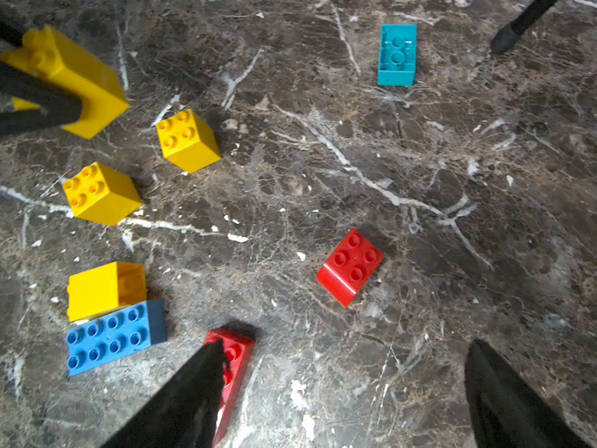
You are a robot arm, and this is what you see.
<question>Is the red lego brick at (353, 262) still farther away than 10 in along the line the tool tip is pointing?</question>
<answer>No</answer>
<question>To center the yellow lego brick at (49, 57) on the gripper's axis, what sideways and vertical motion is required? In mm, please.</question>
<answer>You'd move 143 mm left and 72 mm up.</answer>
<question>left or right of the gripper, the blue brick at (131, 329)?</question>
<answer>Looks like left.</answer>
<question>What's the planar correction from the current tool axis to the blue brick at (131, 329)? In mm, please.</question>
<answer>Shift 158 mm left and 109 mm down.</answer>
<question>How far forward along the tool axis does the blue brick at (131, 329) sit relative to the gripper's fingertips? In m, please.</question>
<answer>0.098 m along the approach axis.</answer>
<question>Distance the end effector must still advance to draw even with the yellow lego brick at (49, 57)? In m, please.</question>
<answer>That'd be 0.096 m.</answer>
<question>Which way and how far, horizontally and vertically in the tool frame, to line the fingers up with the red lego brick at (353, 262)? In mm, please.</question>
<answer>Shift 10 mm right and 66 mm down.</answer>
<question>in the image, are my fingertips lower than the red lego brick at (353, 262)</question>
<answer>Yes.</answer>
